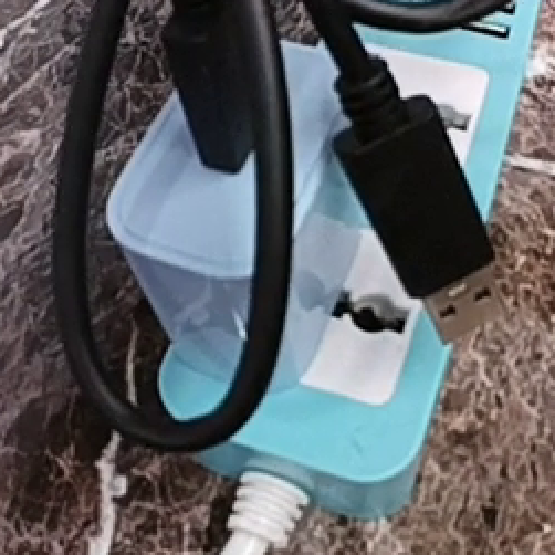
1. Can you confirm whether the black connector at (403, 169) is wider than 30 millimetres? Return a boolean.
False
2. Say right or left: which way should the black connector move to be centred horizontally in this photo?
Left.
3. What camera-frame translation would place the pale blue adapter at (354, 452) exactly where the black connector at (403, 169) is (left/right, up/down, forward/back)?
Right by 6 millimetres / up by 46 millimetres / back by 24 millimetres.
